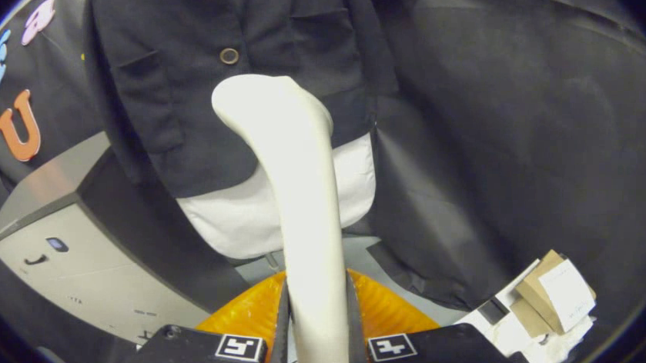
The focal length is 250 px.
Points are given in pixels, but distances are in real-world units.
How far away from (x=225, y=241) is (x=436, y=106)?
2.044 ft

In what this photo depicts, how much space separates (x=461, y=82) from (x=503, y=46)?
16.4cm

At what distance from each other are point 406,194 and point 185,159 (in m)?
0.814

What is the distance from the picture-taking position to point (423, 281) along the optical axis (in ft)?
3.445

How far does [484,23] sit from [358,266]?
4.213 feet

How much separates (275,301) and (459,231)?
0.874 m

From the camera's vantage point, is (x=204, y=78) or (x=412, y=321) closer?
(x=412, y=321)

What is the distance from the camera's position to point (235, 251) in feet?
1.345

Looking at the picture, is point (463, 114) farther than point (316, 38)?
Yes

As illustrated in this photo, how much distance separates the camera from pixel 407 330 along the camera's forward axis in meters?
0.079

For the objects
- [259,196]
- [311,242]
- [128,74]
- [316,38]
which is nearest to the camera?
[311,242]

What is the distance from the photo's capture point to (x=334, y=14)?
0.915 ft

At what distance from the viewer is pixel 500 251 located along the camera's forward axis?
65.7cm

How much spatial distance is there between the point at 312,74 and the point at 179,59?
0.189 m

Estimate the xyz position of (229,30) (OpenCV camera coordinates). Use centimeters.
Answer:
(-12.3, -22.6, 24.8)

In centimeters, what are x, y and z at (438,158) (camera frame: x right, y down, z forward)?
(35.7, -8.1, 70.6)

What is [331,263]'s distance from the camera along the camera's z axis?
0.120m

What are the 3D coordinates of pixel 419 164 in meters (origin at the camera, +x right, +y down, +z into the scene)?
(0.328, -0.063, 0.802)

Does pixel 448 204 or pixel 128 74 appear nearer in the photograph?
pixel 128 74

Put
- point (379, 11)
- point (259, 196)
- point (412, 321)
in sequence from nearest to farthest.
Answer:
point (412, 321), point (259, 196), point (379, 11)

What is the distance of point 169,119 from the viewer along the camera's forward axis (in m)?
0.273

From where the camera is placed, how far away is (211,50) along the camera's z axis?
0.252m

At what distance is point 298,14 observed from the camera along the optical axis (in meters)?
0.270
